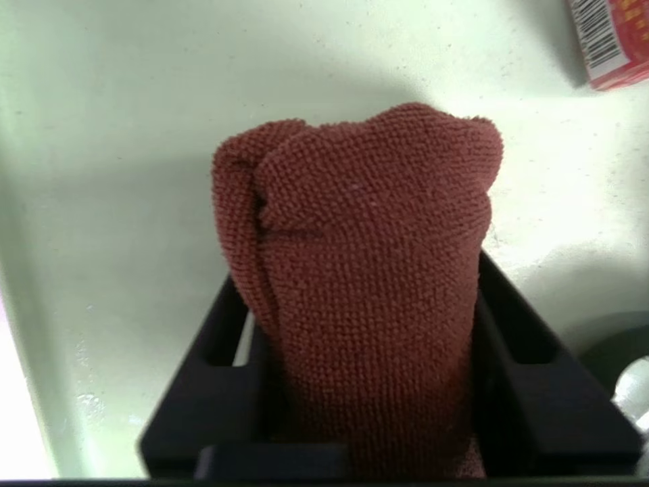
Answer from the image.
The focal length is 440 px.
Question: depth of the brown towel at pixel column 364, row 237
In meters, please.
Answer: 0.083m

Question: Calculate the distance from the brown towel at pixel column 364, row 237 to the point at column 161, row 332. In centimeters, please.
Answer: 10.2cm

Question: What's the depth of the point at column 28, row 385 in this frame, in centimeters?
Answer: 16.0cm

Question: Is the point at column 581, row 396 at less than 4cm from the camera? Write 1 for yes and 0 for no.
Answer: 0

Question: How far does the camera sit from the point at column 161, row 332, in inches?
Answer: 6.1in

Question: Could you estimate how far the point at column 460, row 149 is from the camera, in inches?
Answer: 3.4in

